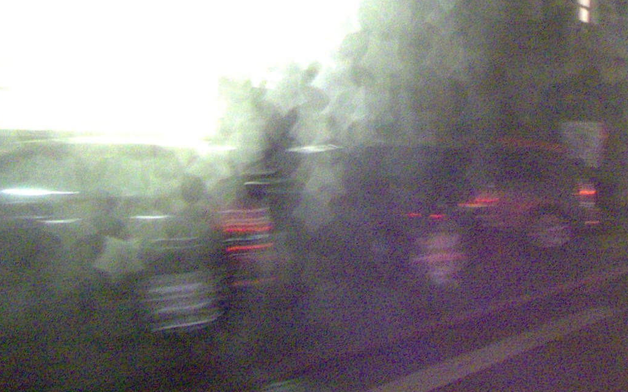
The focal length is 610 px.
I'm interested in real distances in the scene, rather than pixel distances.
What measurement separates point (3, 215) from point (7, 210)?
59 millimetres

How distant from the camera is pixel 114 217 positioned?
4626 millimetres

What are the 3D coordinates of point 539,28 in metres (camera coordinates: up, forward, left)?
(5.56, 20.46, -7.79)

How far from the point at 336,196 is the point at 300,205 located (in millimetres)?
430

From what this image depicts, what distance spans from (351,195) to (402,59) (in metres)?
12.2

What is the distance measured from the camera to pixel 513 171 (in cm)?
857

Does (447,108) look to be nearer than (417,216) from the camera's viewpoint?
No

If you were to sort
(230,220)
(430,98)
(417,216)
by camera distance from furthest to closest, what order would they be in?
1. (430,98)
2. (417,216)
3. (230,220)

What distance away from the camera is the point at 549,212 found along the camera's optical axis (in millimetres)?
8508

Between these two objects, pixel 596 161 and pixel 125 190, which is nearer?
pixel 125 190

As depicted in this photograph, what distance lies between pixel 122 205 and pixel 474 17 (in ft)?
56.2

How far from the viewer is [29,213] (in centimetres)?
468

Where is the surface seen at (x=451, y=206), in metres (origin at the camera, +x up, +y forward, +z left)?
(-0.10, 6.52, -1.48)

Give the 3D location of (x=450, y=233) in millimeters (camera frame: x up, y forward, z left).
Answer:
(-384, 6603, -1485)

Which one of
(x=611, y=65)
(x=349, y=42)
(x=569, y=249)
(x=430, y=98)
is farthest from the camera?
(x=611, y=65)

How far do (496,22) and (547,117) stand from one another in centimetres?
548

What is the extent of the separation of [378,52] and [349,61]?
56.0 inches

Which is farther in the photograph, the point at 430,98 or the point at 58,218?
the point at 430,98

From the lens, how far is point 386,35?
60.3ft

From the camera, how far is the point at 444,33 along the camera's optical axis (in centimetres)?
1853

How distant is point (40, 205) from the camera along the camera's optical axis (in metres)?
4.63

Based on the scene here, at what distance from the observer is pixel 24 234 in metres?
4.66

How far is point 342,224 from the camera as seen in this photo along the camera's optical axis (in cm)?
662
